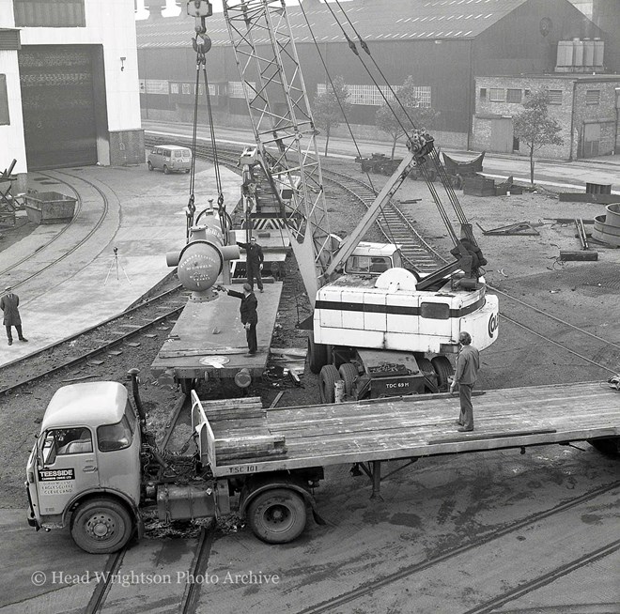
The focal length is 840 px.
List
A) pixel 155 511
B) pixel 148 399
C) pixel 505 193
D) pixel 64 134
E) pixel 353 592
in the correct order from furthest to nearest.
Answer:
pixel 64 134
pixel 505 193
pixel 148 399
pixel 155 511
pixel 353 592

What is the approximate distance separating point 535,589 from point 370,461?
2.71 meters

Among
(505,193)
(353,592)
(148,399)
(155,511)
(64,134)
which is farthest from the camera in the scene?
(64,134)

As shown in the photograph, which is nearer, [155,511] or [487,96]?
[155,511]

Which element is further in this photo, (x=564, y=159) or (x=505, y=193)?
(x=564, y=159)

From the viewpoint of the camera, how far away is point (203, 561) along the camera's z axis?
37.0 ft

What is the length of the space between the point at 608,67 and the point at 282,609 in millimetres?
62712

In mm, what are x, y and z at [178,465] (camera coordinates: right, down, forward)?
(-1974, 2367, 12602)

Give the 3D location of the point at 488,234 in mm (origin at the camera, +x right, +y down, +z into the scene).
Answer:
(6962, -2832, 32781)

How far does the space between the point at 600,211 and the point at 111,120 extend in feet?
100

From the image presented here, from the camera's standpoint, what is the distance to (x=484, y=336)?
16.3 meters

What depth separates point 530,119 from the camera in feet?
145

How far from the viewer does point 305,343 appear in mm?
20641

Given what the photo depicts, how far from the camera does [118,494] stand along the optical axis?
11.3 m

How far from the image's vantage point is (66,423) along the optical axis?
37.0ft

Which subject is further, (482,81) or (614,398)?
(482,81)

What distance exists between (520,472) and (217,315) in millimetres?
8142

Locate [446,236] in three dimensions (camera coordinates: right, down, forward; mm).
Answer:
(5318, -2759, 32781)

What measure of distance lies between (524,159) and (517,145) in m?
2.54

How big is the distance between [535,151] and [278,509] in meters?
48.4

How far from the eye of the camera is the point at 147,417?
16328 millimetres

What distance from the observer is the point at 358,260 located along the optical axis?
19.9m

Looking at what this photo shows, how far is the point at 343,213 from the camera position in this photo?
37.1 metres
